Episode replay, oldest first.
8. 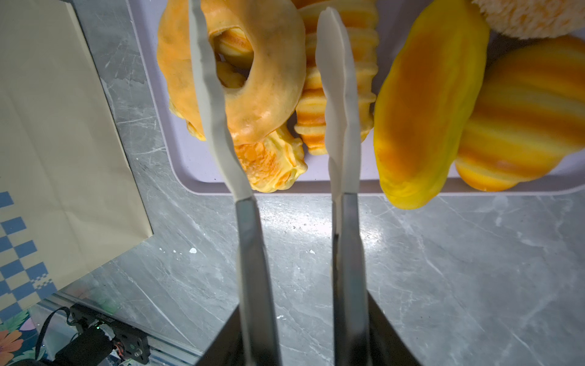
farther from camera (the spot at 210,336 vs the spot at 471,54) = spot at 210,336
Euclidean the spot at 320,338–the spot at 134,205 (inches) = 11.9
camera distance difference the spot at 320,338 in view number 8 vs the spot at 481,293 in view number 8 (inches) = 2.8
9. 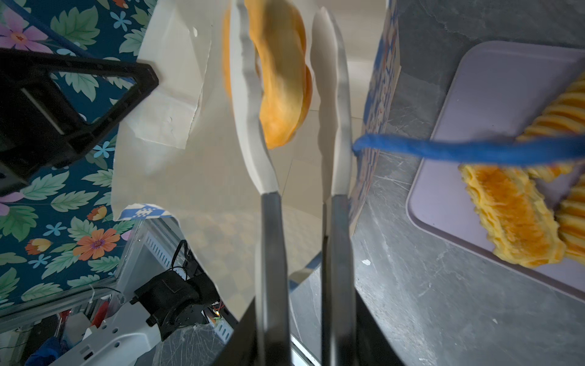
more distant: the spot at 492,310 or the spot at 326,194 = spot at 492,310
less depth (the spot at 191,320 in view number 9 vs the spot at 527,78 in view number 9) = spot at 527,78 in view number 9
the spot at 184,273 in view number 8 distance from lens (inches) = 12.1
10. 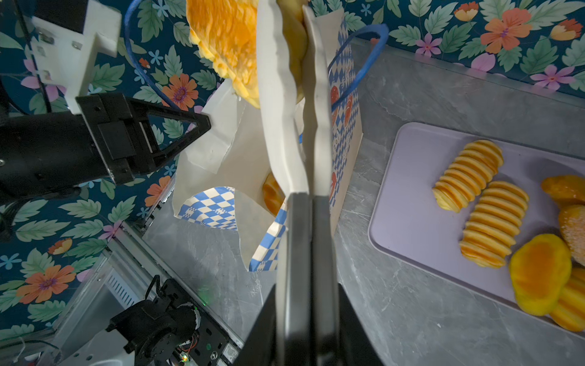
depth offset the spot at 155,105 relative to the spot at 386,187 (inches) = -9.2
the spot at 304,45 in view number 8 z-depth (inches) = 5.0
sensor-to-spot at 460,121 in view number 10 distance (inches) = 17.3
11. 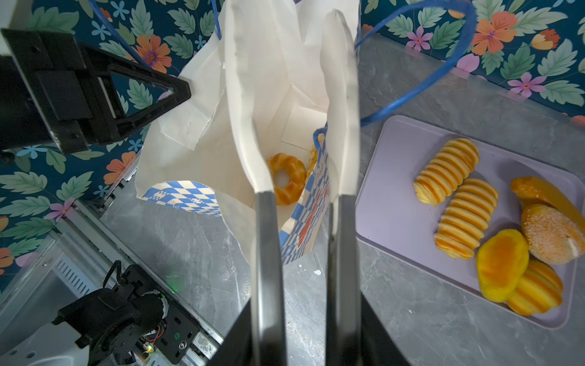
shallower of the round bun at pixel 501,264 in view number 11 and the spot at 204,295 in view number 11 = round bun at pixel 501,264 in view number 11
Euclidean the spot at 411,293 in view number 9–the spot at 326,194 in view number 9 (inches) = 13.2
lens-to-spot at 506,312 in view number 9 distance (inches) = 10.9
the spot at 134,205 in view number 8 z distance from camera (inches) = 11.1
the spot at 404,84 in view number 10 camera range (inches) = 19.4
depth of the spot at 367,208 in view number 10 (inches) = 17.0
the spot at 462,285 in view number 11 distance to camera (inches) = 14.7
